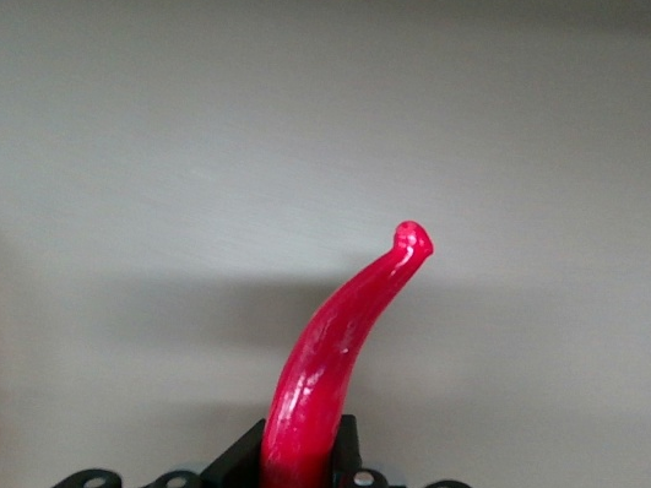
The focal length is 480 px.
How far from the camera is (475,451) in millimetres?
211

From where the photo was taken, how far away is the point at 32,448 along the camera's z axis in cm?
20.5

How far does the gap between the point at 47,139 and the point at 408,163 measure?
0.534ft

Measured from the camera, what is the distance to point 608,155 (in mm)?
221

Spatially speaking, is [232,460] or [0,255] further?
[0,255]

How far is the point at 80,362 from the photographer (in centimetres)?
20.8

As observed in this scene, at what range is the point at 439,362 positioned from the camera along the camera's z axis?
0.213m

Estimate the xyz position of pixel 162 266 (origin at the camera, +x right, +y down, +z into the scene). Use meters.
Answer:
(-0.073, 0.010, 0.212)

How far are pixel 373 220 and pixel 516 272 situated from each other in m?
0.070

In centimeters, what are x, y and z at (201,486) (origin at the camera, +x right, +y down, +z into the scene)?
(-2.9, 5.7, 10.8)

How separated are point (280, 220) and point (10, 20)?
15.0cm

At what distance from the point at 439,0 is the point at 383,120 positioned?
2.48 inches

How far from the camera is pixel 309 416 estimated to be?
0.135 meters

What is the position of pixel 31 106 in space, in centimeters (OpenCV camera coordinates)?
(-13.1, -6.1, 21.5)

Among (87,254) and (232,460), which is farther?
(87,254)

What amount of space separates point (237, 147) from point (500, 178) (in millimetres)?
121

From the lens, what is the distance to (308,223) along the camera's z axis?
21.5 centimetres

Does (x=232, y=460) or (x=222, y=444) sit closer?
(x=232, y=460)

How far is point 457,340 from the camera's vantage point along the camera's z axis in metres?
0.214

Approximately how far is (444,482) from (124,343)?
15.4cm

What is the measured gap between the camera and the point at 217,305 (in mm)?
212
